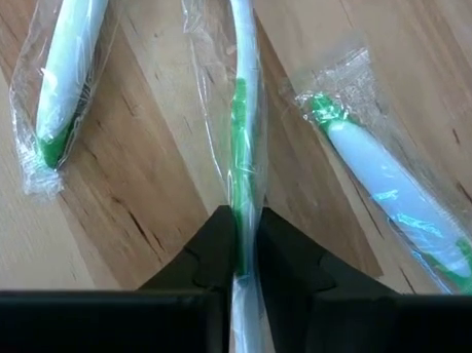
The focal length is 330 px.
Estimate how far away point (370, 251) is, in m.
0.108
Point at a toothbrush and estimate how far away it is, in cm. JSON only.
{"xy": [66, 70], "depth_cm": 10.6}
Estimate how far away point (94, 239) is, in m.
0.109
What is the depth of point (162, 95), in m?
0.110
